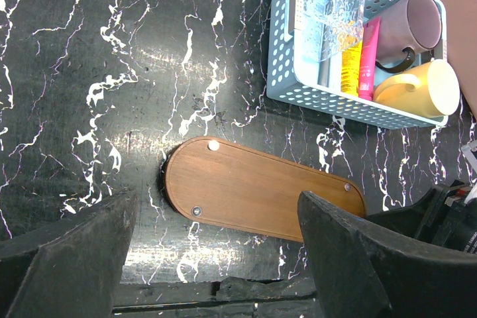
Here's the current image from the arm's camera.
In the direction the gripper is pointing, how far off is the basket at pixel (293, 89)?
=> About 21.5 cm, forward only.
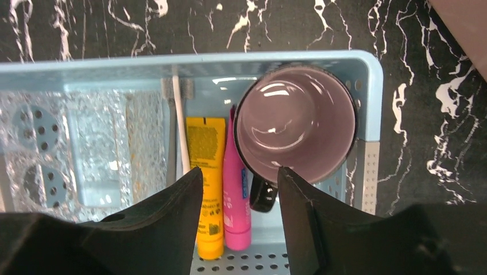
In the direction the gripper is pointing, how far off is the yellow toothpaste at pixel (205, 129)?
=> About 8.5 cm, forward only.
